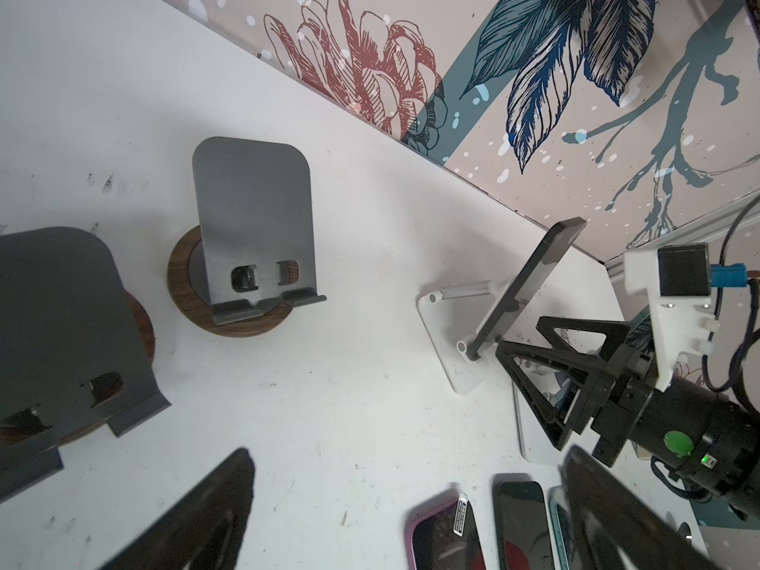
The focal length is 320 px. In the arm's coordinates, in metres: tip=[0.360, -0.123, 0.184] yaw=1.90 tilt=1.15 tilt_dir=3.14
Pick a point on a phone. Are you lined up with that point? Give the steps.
Phone: at (444, 531)
Where the gripper would land if lowered straight down: (252, 481)
Gap right in the picture ≈ 0.157 m
Gap up in the picture ≈ -0.032 m
Picture right, in the arm's axes = (cos(yaw), sin(yaw)) = (cos(1.90), sin(1.90)) = (-0.323, 0.946)
Picture up, in the arm's axes = (-sin(yaw), cos(yaw)) = (-0.946, -0.323)
Move = gap right × picture right + gap up × picture up = 0.157 × (-0.323, 0.946) + (-0.032) × (-0.946, -0.323) = (-0.020, 0.159) m
Target = tip + move = (0.360, -0.123) + (-0.020, 0.159) = (0.340, 0.036) m
Length of the move = √((-0.020)² + 0.159²) = 0.160 m
Lined up (within 0.02 m)? 0.160 ≥ 0.02, so no
